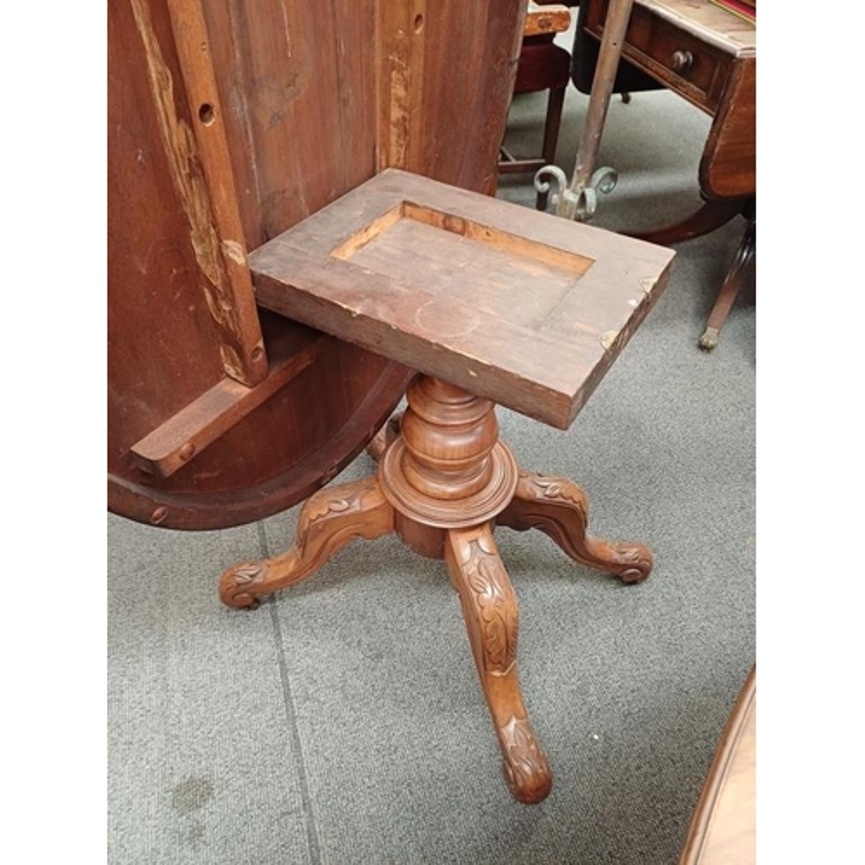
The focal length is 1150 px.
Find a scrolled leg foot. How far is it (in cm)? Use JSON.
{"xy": [497, 656], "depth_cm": 164.6}
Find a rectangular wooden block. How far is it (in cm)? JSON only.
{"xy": [467, 288], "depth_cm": 132.5}
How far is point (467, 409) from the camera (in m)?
1.51
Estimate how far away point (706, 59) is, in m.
2.17
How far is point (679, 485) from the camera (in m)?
2.19
